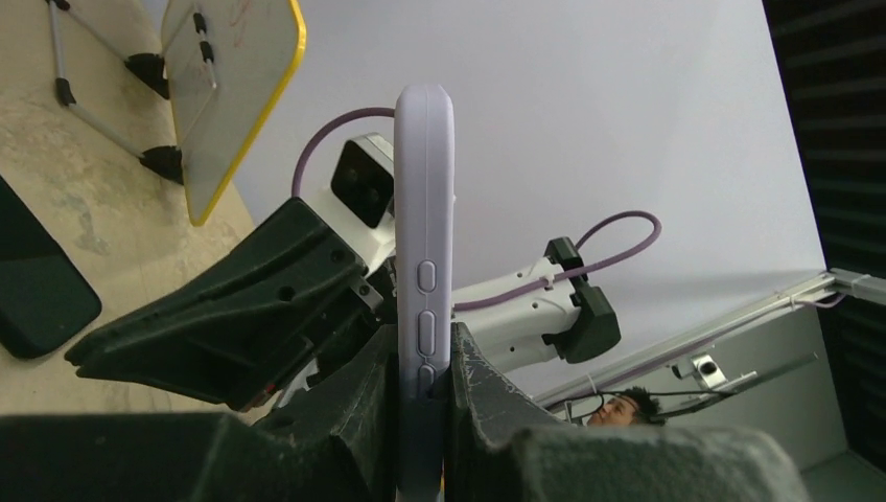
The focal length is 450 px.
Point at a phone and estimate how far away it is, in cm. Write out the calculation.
Pixel: (422, 115)
Opposite edges: (397, 292), (450, 292)
Apparent size = 450 - 397 = 53 px
Actual size: about 1.2 cm
Depth = focal length * actual size / apparent size = 450 * 1.2 / 53 = 10.2 cm
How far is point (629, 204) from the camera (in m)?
0.795
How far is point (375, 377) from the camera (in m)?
0.095
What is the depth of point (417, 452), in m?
0.109
